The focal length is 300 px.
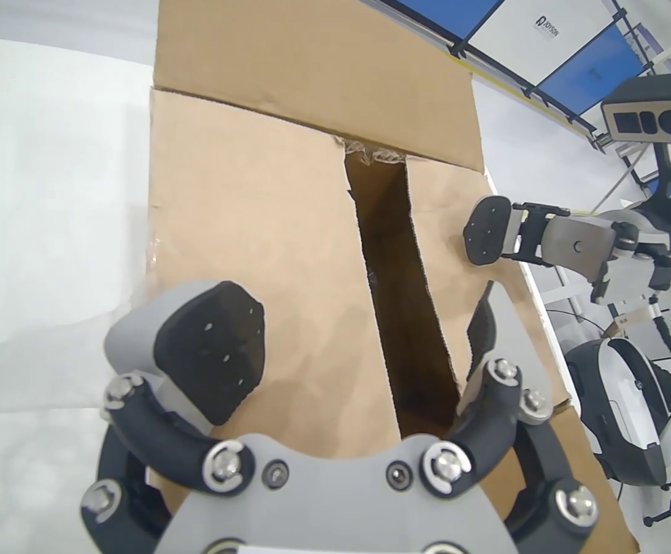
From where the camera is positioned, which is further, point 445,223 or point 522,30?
point 522,30

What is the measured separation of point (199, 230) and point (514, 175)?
2702mm

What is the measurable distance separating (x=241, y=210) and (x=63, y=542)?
26.0 centimetres

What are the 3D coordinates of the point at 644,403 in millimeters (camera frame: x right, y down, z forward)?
(1524, 632, 1319)

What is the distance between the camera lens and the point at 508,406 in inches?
2.90

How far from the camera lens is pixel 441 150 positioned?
26.9cm

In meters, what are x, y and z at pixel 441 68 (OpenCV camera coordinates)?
(0.106, -0.209, 0.281)

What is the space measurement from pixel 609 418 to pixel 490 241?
1713 millimetres

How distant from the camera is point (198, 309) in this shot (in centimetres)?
8.9

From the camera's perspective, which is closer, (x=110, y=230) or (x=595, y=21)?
(x=110, y=230)

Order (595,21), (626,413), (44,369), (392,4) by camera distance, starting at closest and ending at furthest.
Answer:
(44,369)
(626,413)
(392,4)
(595,21)

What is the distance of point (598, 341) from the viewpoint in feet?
4.968

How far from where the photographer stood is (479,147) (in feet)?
1.003

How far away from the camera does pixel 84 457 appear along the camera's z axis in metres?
0.206

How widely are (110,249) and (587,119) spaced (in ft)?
18.586

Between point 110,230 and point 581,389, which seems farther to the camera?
point 581,389

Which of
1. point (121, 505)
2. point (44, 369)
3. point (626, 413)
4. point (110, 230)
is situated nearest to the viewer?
point (121, 505)

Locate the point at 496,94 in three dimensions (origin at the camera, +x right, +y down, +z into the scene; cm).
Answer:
(154.6, -175.1, 268.4)

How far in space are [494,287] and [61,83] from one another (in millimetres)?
431

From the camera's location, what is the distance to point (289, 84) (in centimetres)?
18.9

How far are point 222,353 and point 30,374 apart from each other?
8.60 inches

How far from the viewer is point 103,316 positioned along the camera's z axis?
0.239m

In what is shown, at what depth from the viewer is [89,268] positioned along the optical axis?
0.244m
